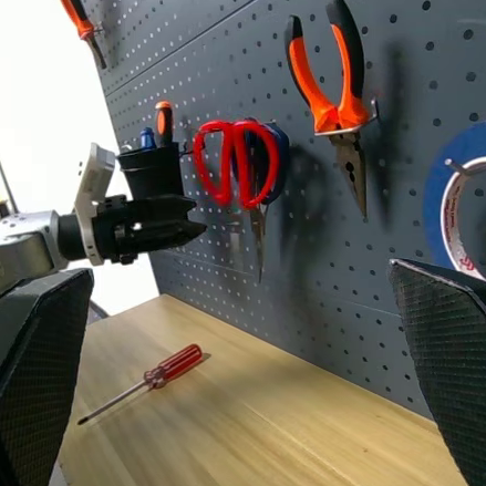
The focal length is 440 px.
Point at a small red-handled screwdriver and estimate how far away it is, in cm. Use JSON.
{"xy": [187, 358], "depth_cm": 58.6}
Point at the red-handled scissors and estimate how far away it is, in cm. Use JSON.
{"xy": [234, 131], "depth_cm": 41.1}
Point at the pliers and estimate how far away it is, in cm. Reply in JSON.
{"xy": [339, 124], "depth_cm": 31.6}
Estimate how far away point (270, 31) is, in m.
0.381
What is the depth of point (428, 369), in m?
0.088
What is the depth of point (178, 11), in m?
0.494
